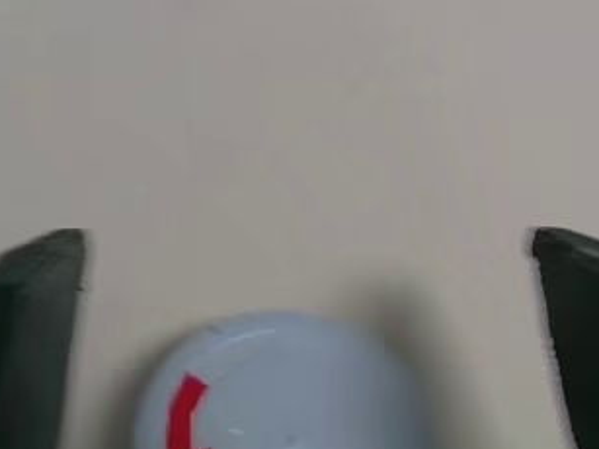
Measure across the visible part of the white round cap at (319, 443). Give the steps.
Actual span ≈ 5.7 cm
Endpoints: (133, 447), (431, 441)
Apparent span = √((431 − 133)² + (447 − 441)²) = 298 px
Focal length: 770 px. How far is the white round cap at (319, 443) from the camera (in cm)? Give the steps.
Depth = focal length × actual span / apparent span = 770 × 5.7 / 298 = 14.7 cm
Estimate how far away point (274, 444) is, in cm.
14.3
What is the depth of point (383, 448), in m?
0.14
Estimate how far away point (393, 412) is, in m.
0.15
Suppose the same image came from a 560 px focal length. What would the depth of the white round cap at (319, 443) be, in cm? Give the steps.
Depth = focal length × actual span / apparent span = 560 × 5.7 / 298 = 10.7 cm
